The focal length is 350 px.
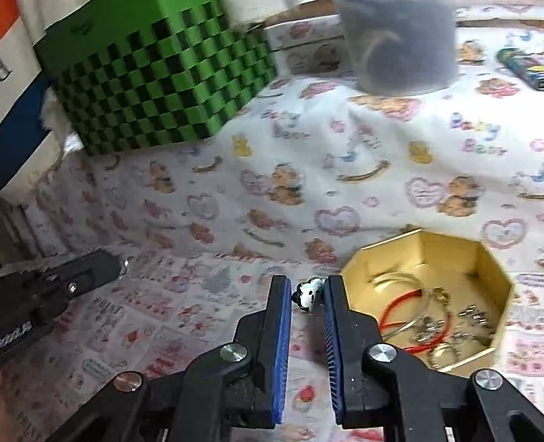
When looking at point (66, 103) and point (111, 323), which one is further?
point (111, 323)

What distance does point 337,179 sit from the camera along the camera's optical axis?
0.822 ft

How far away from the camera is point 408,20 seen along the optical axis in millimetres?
172

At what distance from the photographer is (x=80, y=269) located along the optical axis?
0.628 feet

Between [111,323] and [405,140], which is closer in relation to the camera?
[405,140]

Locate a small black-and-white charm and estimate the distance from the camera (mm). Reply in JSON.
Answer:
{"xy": [308, 294], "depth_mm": 131}

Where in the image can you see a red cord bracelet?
(405, 305)

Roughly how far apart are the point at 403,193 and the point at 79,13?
29.0cm

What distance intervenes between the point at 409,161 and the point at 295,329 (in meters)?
0.153

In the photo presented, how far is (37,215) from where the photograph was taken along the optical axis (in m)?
0.540

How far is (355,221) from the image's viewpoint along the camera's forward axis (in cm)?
26.8

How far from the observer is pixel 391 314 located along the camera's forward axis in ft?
0.795

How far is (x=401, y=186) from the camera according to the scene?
0.766ft

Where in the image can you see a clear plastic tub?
[396,14]

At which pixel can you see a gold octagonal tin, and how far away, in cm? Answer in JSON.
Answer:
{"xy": [486, 267], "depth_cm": 21.3}

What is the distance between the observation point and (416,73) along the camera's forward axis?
19.4cm

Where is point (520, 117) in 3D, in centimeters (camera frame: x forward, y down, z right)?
(15.9, -6.0, 14.7)

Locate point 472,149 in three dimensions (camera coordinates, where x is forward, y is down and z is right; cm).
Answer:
(18.4, -4.3, 12.4)

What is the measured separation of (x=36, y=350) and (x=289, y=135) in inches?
14.47

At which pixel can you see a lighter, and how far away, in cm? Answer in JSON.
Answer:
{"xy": [529, 67], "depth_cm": 17.0}

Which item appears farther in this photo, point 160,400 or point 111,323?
point 111,323

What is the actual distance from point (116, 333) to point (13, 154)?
27.9cm
